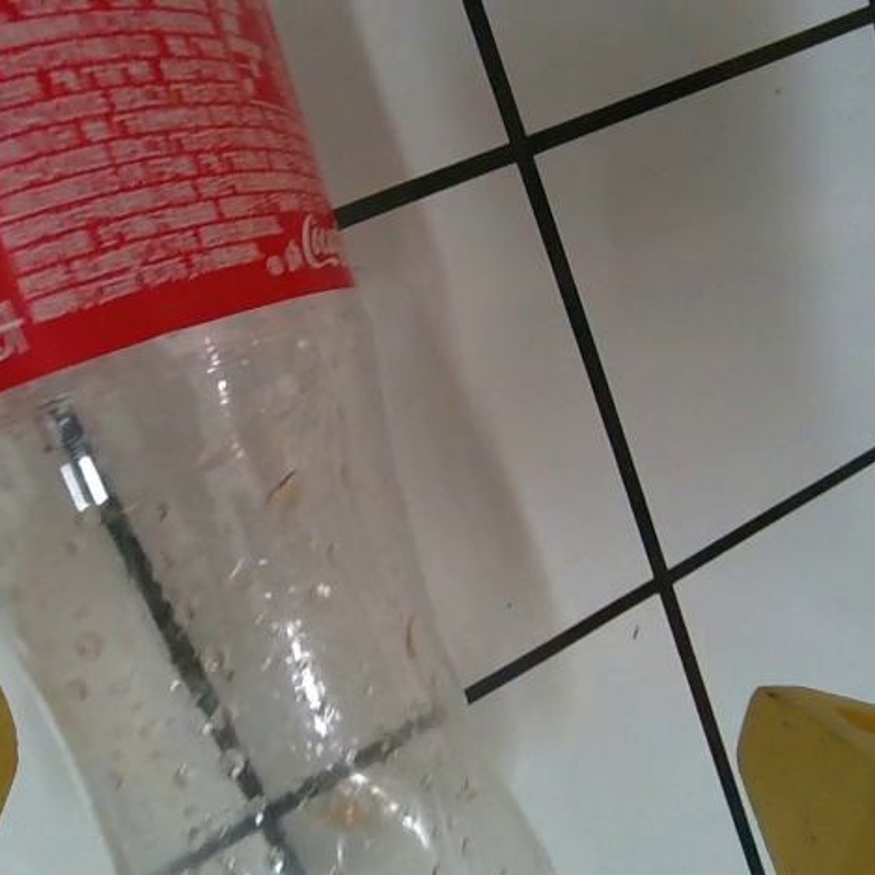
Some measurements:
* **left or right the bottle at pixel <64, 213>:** left
